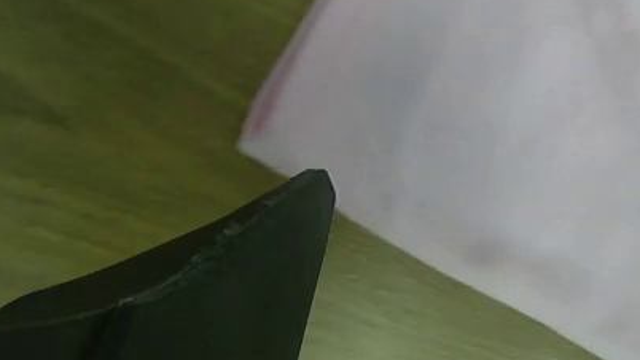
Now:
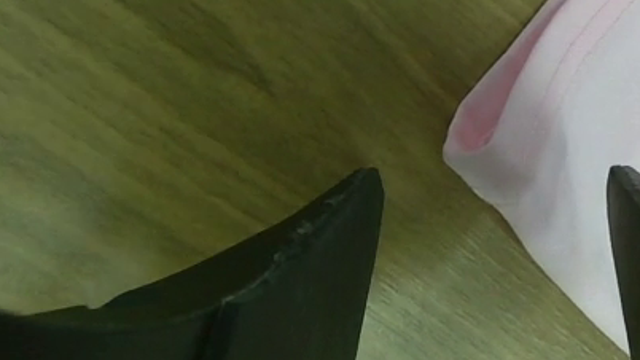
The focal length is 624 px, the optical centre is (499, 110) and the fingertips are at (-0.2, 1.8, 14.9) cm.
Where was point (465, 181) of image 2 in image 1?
[262, 164]
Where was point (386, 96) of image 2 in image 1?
[178, 107]
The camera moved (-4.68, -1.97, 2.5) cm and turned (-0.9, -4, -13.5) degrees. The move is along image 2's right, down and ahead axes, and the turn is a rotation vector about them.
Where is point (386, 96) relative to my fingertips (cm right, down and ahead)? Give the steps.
Same point in image 1: (178, 107)
Lens distortion: small
With the camera's turn undone = (178, 107) rotated by (0.9, 4, 13.5) degrees = (241, 30)
Shift in x = 241 − 386 = -145 px
Pixels from centre = 241 − 499 = -258 px
Depth = (focal length × move right − pixels from centre × move ahead) / shift = (624 × (-4.68) − (-258) × 2.5) / (-145) = (-2920.32 − (-645)) / (-145) = -2275.32 / (-145) = 15.7 cm
Right of the camera = (x − centre x) × depth / focal length = (386 − 499) × 15.7 / 624 = -2.8 cm
Down from the camera = (y − centre y) × depth / focal length = (96 − 110) × 15.7 / 624 = -0.4 cm
Offset = (right, down, depth) − fingertips = (-2.8, -0.4, 15.7) − (-0.2, 1.8, 14.9) = (-2.6, -2.2, 0.8) cm
Would closing now pinch that exact spot? no
